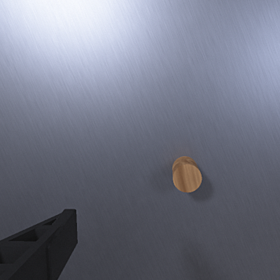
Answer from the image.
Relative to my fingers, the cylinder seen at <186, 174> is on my right.
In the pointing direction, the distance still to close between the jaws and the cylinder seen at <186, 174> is 11 cm.
